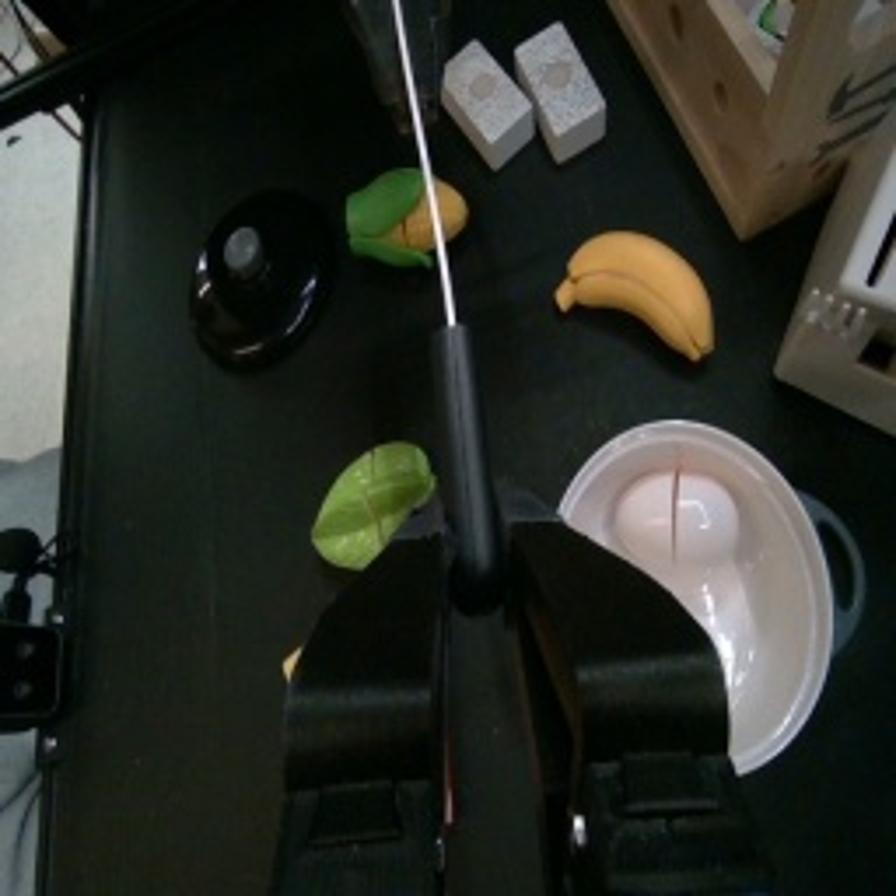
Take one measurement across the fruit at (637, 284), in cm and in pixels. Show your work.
True size ~ 8.7 cm
Edge pixels: (572, 260), (713, 313)
Apparent size = sqrt((713 - 572)**2 + (313 - 260)**2) = 151 px
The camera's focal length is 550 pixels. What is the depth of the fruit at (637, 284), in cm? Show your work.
Depth = focal length * true size / apparent size = 550 * 8.7 / 151 = 31.7 cm
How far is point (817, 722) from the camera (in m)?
0.264
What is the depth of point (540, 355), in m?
0.352
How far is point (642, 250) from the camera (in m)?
0.333
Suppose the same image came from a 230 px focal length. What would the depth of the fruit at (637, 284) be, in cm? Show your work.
Depth = focal length * true size / apparent size = 230 * 8.7 / 151 = 13.3 cm
